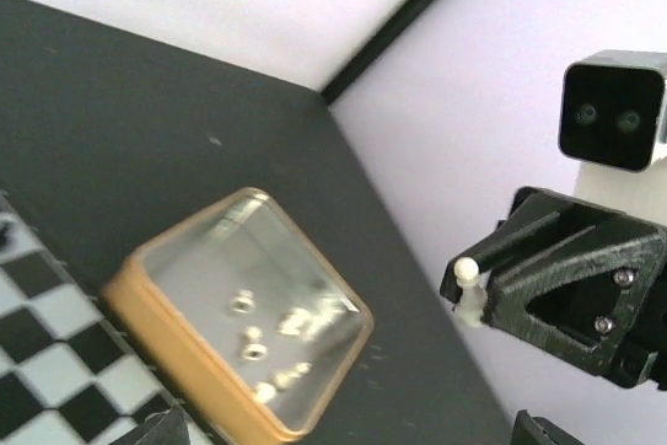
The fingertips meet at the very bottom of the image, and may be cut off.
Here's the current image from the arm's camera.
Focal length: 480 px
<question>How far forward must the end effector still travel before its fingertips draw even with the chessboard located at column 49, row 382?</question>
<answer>6.2 inches</answer>
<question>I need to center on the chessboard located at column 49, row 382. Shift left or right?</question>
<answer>left</answer>
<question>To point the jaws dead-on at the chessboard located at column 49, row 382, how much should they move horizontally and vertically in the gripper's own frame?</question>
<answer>7.3 inches to the left; 4.5 inches down</answer>
